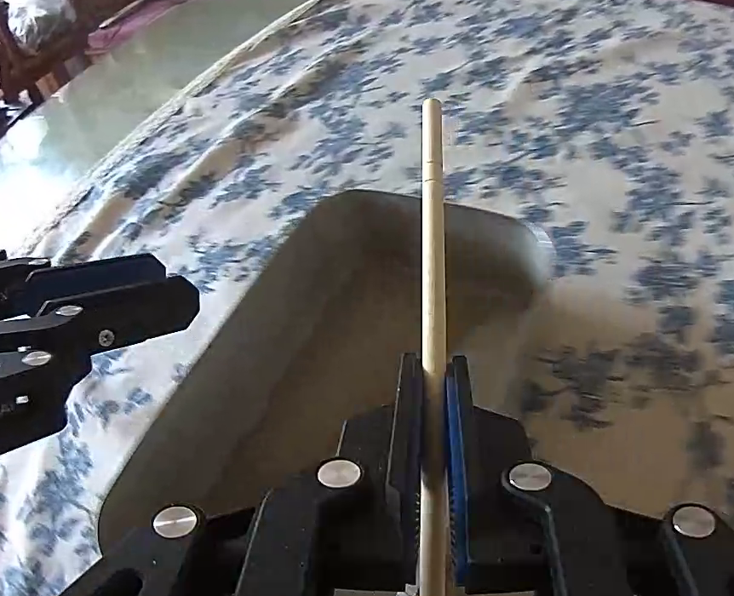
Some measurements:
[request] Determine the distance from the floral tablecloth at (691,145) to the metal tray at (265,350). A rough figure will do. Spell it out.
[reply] Thirty centimetres.
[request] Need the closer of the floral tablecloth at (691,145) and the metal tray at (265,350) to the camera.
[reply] The metal tray.
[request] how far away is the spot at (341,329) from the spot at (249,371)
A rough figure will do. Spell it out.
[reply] Six centimetres.
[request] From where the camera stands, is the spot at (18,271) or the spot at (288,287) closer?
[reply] The spot at (18,271).
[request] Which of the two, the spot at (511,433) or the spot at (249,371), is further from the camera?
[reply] The spot at (249,371).
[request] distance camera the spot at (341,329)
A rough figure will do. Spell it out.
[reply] Twenty-seven centimetres.
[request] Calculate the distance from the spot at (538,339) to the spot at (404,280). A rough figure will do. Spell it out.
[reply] Eight centimetres.
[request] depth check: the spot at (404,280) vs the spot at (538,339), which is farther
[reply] The spot at (404,280).
